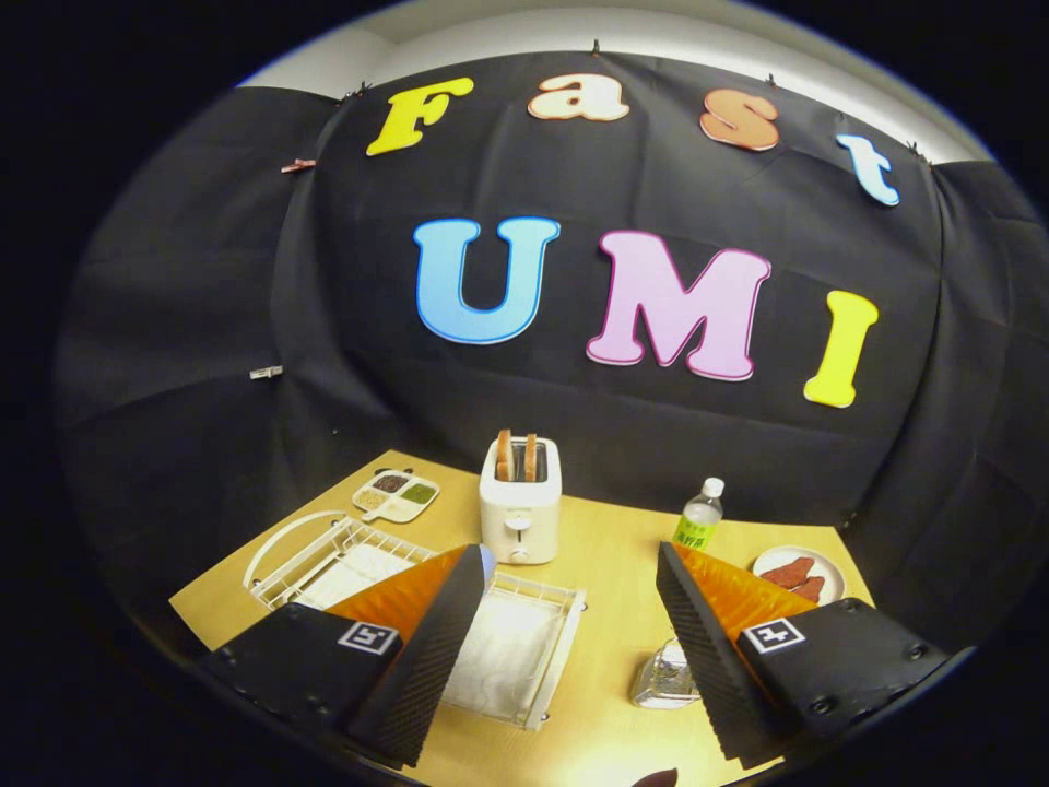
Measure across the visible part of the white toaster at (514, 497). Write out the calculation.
True size ≈ 11.2 cm
Edge pixels: (480, 497), (561, 497)
Apparent size = 561 - 480 = 81 px
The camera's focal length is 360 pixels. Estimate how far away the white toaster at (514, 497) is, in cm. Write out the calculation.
Distance = focal length × true size / apparent size = 360 × 11.2 / 81 = 49.8 cm
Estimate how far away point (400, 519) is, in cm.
55.3
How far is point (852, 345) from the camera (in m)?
0.622
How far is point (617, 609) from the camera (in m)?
0.440
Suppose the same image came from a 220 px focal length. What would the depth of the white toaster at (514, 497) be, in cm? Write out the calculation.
Distance = focal length × true size / apparent size = 220 × 11.2 / 81 = 30.4 cm
